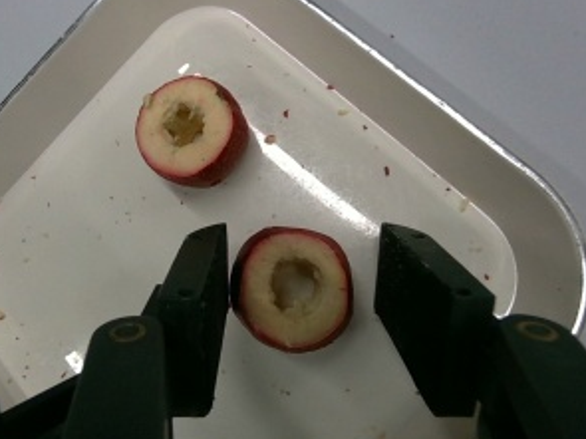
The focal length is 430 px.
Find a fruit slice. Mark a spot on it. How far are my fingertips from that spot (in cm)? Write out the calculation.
Where the fingertips would meet: pixel (299, 253), depth ≈ 11.2 cm
Fruit slice: pixel (191, 128), depth ≈ 11.7 cm
Forward = object depth - fingertip depth = 11.7 - 11.2 = 0.5 cm
Right of the fingertips ≈ -2.9 cm
Down from the fingertips ≈ -3.4 cm
Distance = √(forward² + right² + down²) = √(0.5² + (-2.9)² + (-3.4)²) = 4.5 cm
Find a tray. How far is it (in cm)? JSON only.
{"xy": [36, 237], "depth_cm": 13.7}
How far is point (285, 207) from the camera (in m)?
0.121
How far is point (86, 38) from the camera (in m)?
0.130
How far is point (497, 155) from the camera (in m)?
0.097
